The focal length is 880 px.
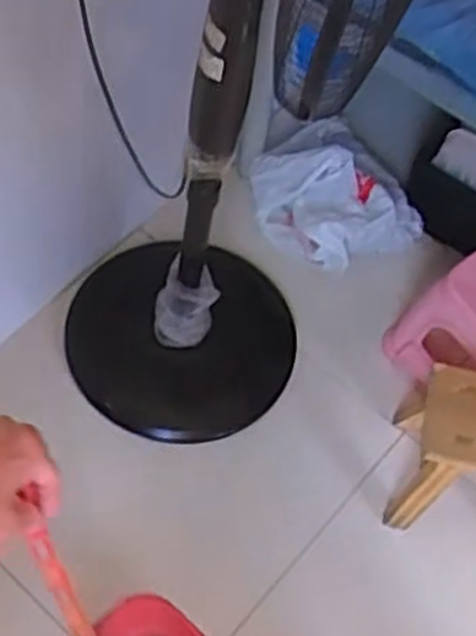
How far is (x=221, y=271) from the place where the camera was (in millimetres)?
1634

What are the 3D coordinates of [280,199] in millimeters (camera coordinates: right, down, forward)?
(76, -223, 1673)

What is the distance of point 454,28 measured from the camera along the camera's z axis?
4.251ft

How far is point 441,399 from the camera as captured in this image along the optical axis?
1.284 metres

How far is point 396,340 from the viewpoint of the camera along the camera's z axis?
61.11 inches

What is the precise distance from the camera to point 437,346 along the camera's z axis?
4.843 ft

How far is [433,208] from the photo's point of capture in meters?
1.721

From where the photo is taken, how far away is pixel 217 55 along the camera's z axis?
0.993m

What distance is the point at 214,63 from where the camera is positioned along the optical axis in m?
1.014

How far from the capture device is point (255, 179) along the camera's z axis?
173.0 centimetres

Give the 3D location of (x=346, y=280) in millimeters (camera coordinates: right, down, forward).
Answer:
(214, -76, 1817)

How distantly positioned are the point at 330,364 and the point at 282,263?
26.5cm

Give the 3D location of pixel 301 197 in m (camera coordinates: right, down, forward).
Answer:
(0.111, -0.222, 1.633)
